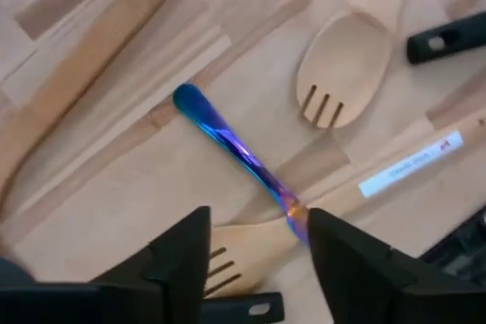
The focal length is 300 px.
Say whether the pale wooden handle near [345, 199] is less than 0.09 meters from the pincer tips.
No.
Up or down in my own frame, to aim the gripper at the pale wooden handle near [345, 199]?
Down.
